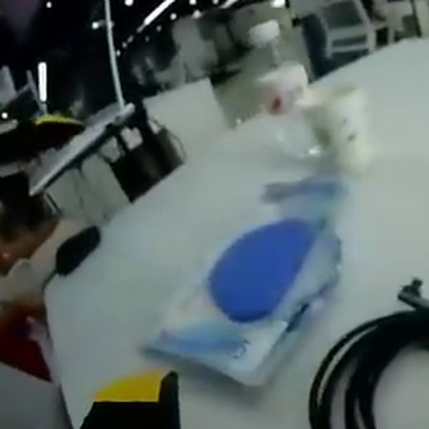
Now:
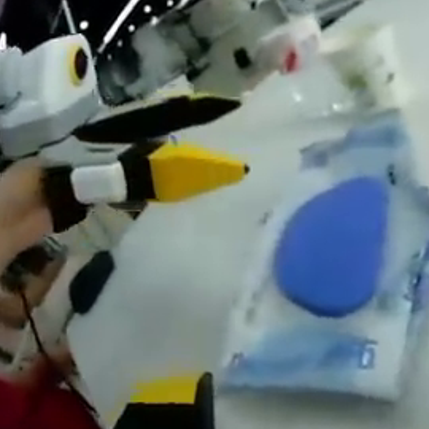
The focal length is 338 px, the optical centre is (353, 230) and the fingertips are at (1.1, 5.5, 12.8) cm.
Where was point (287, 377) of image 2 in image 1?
[187, 352]
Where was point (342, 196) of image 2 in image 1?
[280, 231]
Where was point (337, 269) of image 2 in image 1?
[254, 287]
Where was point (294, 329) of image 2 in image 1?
[208, 322]
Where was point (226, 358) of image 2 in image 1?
[156, 331]
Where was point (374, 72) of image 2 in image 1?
[338, 130]
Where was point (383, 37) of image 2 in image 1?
[353, 101]
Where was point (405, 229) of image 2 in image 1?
[314, 268]
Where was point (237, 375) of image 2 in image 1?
[158, 344]
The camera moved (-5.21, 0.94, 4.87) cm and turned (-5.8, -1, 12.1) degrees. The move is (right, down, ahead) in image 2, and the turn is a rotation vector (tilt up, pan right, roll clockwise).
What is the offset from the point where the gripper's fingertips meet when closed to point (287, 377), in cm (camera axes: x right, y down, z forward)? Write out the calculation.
Match in image 1: (187, 352)
Lens distortion: too large to triangulate
Depth ≈ 13.9 cm
Right of the camera ≈ -3.0 cm
Down from the camera ≈ 6.6 cm
From the fingertips = (right, down, depth) − fingertips = (-3.0, 6.6, 13.9) − (1.1, 5.5, 12.8) = (-4.1, 1.1, 1.1) cm
If I closed now, would that point be between the fingertips? maybe
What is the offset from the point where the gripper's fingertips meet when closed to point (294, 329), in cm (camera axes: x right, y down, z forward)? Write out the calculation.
Match in image 1: (208, 322)
Lens distortion: too large to triangulate
Depth ≈ 17.2 cm
Right of the camera ≈ -3.1 cm
Down from the camera ≈ 5.3 cm
From the fingertips = (right, down, depth) − fingertips = (-3.1, 5.3, 17.2) − (1.1, 5.5, 12.8) = (-4.2, -0.2, 4.4) cm
If I closed now, would that point be between the fingertips? no
